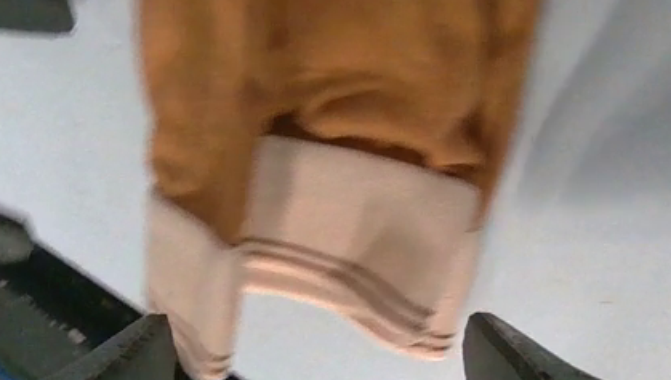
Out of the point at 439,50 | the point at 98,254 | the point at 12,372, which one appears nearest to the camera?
the point at 439,50

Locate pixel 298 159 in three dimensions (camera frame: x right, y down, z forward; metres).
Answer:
(-0.008, -0.007, 0.157)

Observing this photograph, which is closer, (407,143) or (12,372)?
(407,143)

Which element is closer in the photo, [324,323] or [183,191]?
[183,191]

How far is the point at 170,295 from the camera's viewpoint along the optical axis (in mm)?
174

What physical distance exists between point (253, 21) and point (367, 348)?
102 millimetres

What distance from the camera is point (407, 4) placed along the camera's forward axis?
0.125 m

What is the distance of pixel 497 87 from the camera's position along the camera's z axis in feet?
0.458

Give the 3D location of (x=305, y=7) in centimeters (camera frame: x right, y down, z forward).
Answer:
(-0.6, -3.5, 13.4)

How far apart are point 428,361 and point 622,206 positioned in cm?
7.0

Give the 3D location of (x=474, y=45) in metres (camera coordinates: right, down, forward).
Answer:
(0.026, -0.026, 0.130)

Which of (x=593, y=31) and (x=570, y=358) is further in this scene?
(x=570, y=358)

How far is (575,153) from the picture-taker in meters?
0.148

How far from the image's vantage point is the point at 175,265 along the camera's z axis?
6.76 inches

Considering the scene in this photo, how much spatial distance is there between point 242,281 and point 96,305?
0.129m

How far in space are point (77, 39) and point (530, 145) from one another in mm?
139

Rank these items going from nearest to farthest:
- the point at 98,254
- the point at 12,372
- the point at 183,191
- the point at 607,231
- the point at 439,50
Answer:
the point at 439,50, the point at 607,231, the point at 183,191, the point at 98,254, the point at 12,372

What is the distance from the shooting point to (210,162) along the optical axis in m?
0.164

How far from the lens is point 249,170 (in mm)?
160

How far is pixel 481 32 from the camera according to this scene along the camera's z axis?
5.12 inches

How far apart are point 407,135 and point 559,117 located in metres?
0.033

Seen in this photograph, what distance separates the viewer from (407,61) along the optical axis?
0.433 ft

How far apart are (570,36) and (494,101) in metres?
0.020
